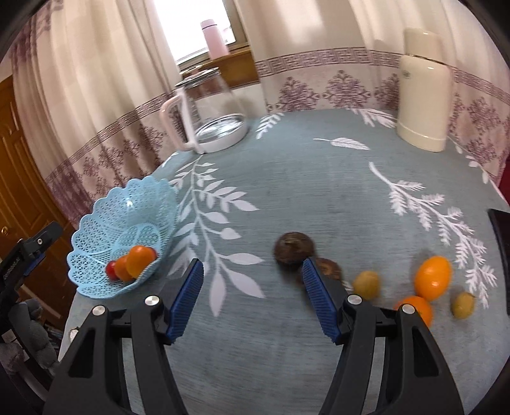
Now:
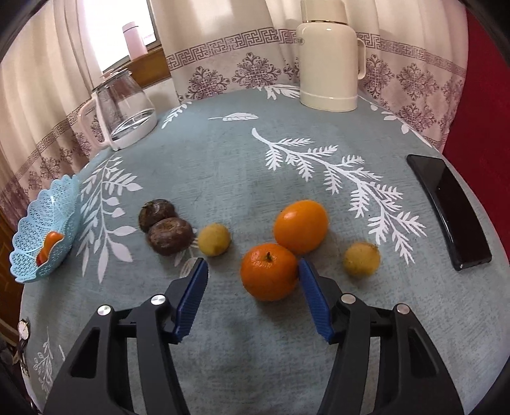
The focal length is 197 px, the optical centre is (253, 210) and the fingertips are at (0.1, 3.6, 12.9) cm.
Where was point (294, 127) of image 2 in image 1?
[405, 167]
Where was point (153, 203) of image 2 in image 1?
[297, 239]
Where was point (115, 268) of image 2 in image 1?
[239, 303]
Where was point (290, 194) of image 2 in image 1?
[416, 243]
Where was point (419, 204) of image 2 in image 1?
[494, 258]
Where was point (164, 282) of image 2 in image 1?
[312, 323]
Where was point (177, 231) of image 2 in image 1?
[334, 275]
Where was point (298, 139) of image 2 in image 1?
[413, 182]
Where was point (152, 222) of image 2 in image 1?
[297, 259]
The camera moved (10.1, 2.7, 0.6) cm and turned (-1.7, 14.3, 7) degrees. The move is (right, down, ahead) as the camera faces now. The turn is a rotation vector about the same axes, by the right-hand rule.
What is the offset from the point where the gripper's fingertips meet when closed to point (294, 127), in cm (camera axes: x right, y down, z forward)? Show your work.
Match in image 1: (405, 167)
Lens distortion: too large to triangulate
Estimated depth ~ 28.2 cm
Right of the camera ~ 6.4 cm
Down from the camera ~ -12.9 cm
Offset = (right, down, depth) - fingertips = (6.4, -12.9, 28.2) - (0.1, 3.6, 12.9) = (6.3, -16.5, 15.3) cm
If I closed now, would that point be between the fingertips? no
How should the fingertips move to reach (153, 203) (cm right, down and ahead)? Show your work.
Match in image 1: (297, 239)
Lens distortion: too large to triangulate
Estimated depth ~ 18.6 cm
Right of the camera ~ -10.4 cm
Down from the camera ~ -0.7 cm
Offset = (right, down, depth) - fingertips = (-10.4, -0.7, 18.6) - (0.1, 3.6, 12.9) = (-10.5, -4.3, 5.7) cm
If I closed now, would that point be between the fingertips? no
